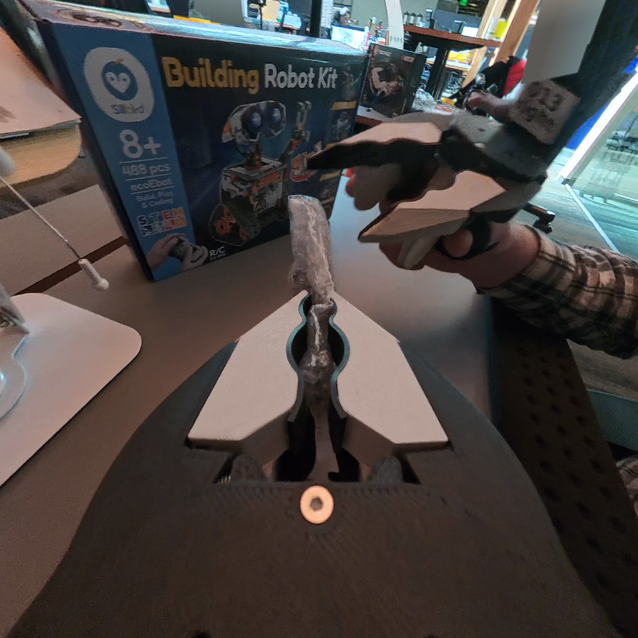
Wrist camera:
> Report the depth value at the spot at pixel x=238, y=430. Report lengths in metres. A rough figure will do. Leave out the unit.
0.07
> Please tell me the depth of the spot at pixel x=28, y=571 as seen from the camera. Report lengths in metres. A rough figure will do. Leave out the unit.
0.16
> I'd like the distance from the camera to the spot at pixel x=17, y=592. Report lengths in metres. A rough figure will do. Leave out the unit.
0.15
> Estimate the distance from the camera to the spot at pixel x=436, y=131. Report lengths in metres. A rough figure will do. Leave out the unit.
0.19
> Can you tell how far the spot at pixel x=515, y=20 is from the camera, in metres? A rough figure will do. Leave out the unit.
2.07
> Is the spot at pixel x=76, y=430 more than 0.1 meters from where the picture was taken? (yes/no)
Yes
